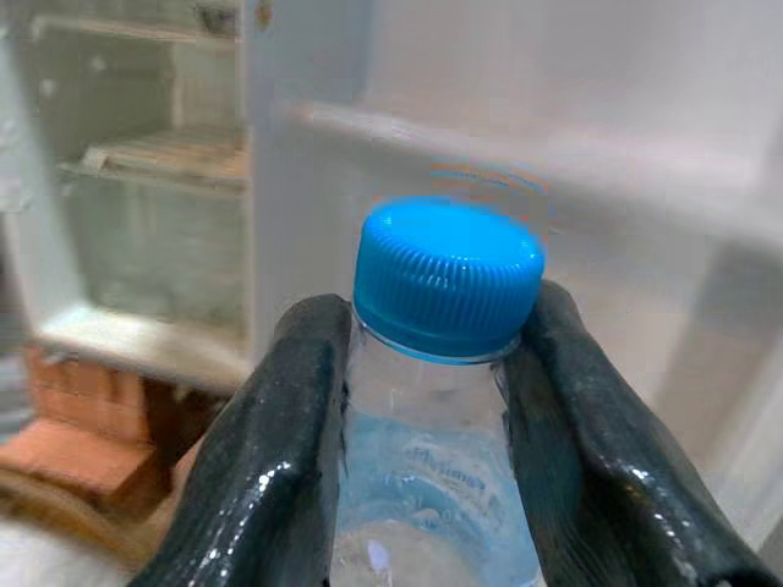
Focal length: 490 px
Check whether the ridged bright blue cap measures more than 2.7 inches from side to side. nope
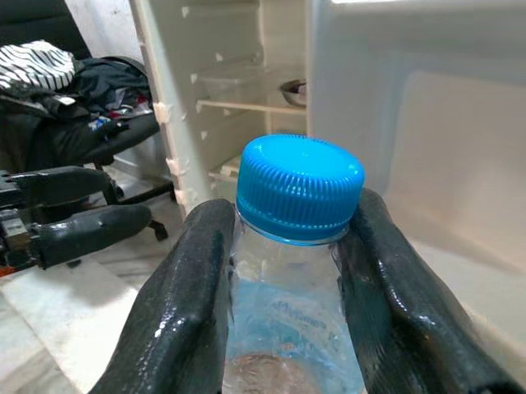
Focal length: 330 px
Check whether the cap measures more than 2 inches from side to side. nope
